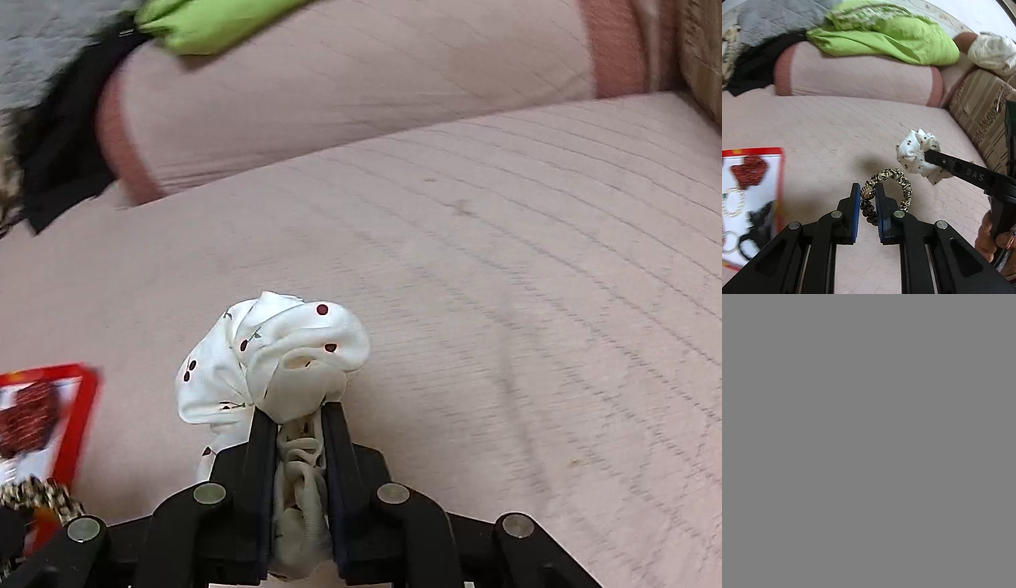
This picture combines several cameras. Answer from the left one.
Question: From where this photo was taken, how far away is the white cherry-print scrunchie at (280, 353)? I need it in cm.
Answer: 11.5

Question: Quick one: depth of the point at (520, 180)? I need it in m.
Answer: 0.344

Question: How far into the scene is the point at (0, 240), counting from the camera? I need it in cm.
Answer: 66.3

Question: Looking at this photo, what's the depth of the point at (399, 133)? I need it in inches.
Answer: 18.0

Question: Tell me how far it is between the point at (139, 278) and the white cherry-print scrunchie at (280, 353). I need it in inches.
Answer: 15.0

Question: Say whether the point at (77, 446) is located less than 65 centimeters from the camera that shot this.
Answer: Yes

